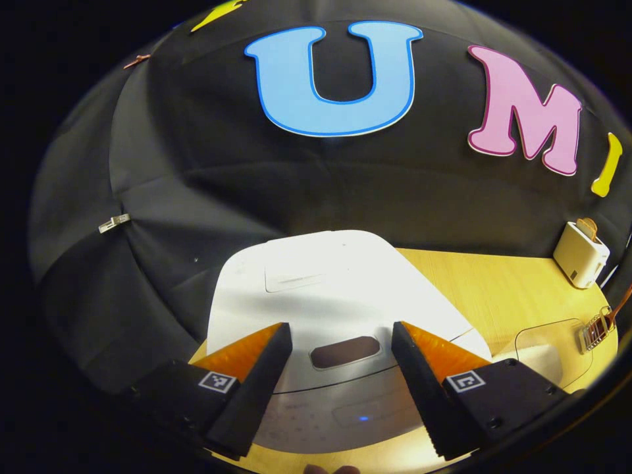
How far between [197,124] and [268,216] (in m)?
0.35

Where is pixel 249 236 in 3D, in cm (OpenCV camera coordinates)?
(-21.2, -0.2, 64.4)

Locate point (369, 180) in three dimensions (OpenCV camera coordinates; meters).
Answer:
(0.109, -0.133, 0.412)

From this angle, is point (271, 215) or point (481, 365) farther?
point (271, 215)

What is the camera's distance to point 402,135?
318 millimetres

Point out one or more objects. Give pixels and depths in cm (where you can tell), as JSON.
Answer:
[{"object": "wire chopstick holder", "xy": [596, 327]}, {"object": "wooden table", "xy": [500, 282], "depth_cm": 37.9}, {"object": "spoon", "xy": [623, 302]}, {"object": "white rice cooker", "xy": [328, 296]}]

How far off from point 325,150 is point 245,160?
0.617 ft

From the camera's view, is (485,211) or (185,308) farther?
(185,308)

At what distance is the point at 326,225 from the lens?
543 millimetres

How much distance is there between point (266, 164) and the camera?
436mm

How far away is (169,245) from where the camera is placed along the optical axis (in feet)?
1.81

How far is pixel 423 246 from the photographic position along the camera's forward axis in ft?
1.70

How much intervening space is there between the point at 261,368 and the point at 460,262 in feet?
1.88

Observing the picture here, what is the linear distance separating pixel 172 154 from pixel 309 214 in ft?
1.48

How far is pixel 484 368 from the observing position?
0.184 feet

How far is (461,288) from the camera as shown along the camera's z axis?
1.317ft

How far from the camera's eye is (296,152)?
40.0 centimetres

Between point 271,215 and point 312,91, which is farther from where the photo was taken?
point 271,215
